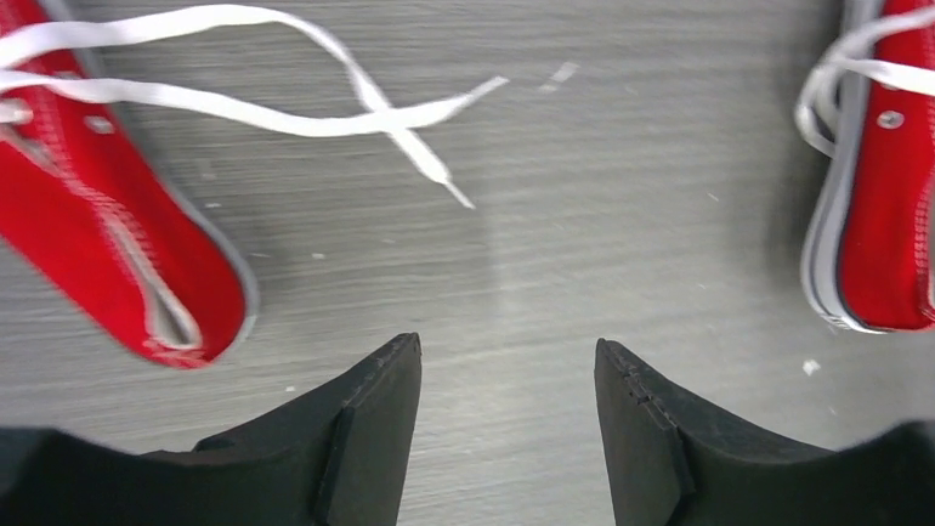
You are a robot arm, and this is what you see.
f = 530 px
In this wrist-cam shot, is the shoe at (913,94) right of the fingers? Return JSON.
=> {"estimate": true}
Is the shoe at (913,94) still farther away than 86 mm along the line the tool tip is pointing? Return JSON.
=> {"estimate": true}
